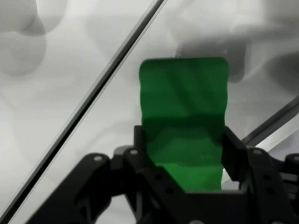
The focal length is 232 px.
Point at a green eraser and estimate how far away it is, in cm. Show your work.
Position in the image: (183, 94)
Edges: (142, 125), (225, 124)
Size in the image = sqrt((225 - 142)**2 + (125 - 124)**2) = 83 px
Actual size ~ 5.6 cm
Distance from the camera = focal length * actual size / size in the image = 232 * 5.6 / 83 = 15.7 cm
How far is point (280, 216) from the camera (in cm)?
7.3
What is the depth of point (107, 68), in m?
0.248
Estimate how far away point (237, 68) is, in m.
0.218
